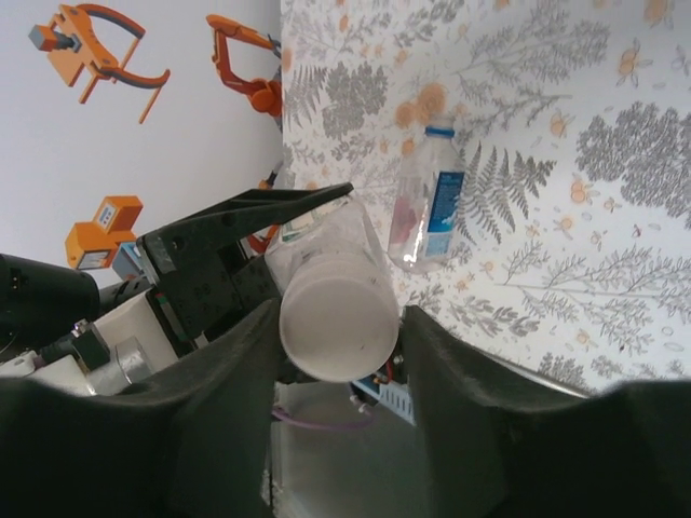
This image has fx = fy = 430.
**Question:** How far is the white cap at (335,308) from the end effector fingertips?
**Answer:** about 1.5 centimeters

